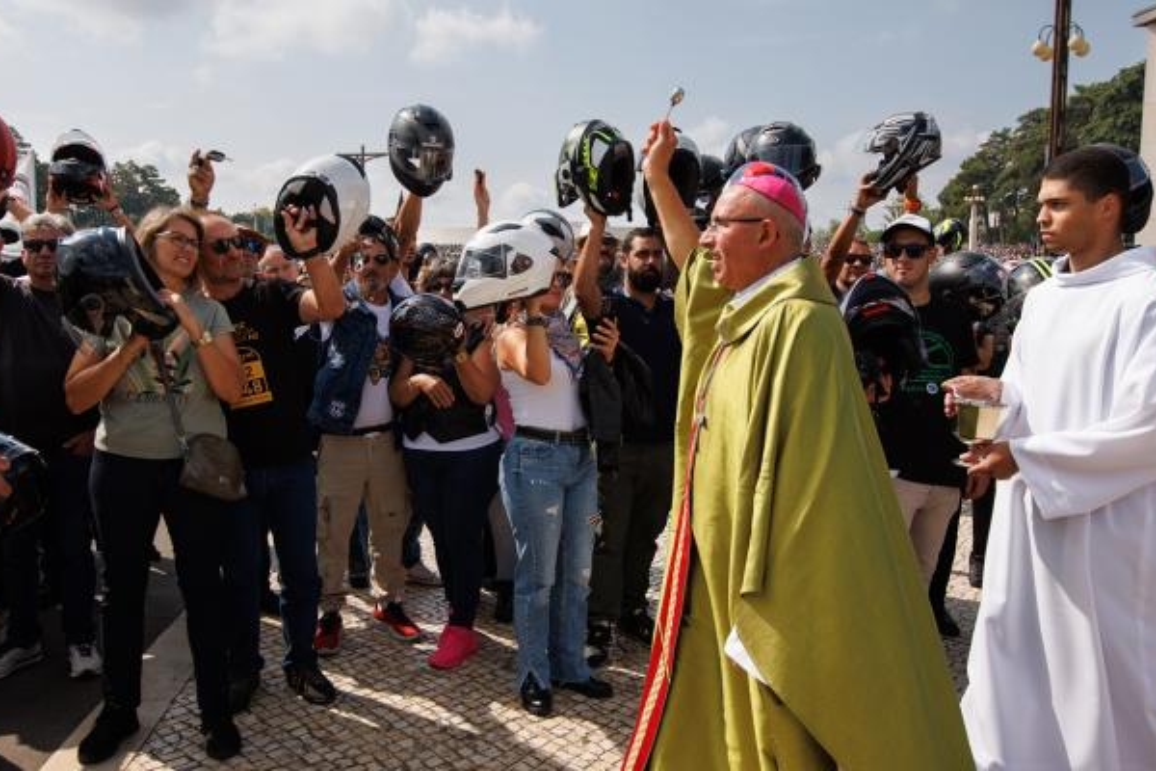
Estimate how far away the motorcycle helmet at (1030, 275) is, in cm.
561.3
